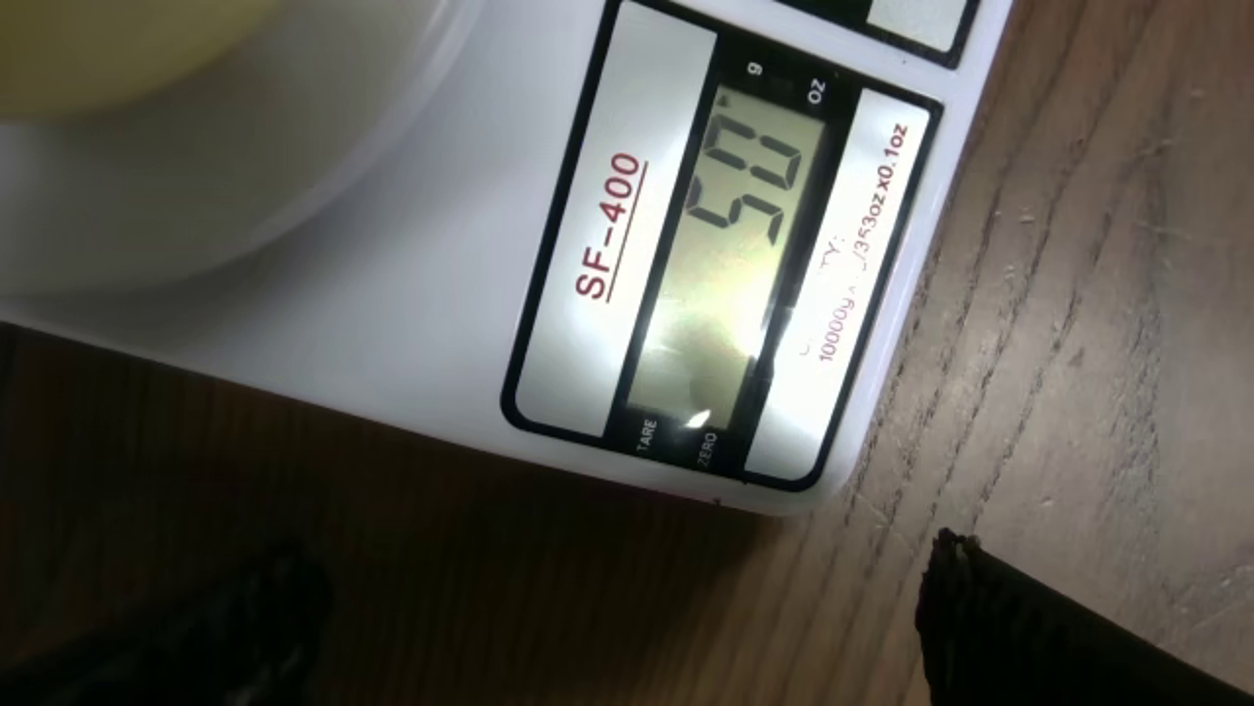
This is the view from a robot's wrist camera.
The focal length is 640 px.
How far should the jaws open to grab the display near (759, 146) in mm? A rough figure will do.
=> About 18 mm
Compute the real length of the display near (759, 146). Measure in mm. A rough figure will do.
=> About 51 mm
how far is it the display near (759, 146) to the pale-yellow bowl near (93, 51)
Measure in mm. A rough figure will do.
=> About 87 mm
